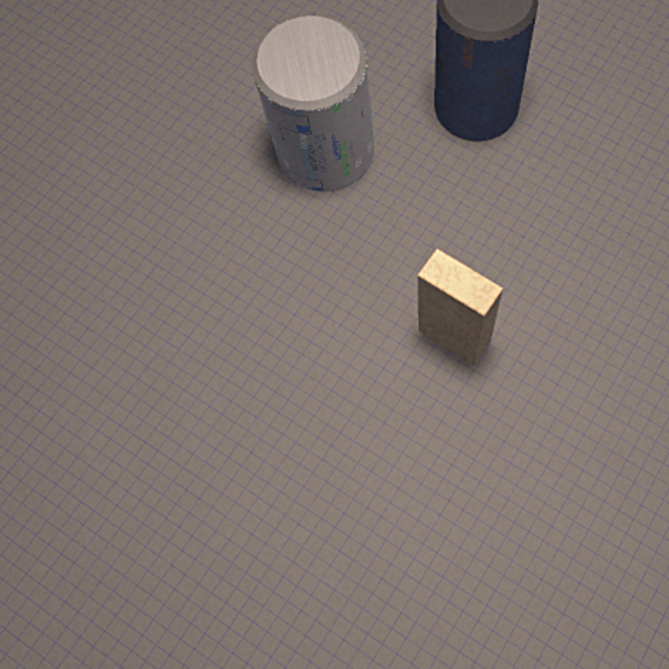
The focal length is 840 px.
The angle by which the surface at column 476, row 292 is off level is 0°.
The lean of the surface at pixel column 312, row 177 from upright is 0°.
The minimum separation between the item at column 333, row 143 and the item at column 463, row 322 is 115 mm.
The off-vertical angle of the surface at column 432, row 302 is 0°.
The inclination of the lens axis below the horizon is 69°.
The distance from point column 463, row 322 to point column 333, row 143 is 156 mm.
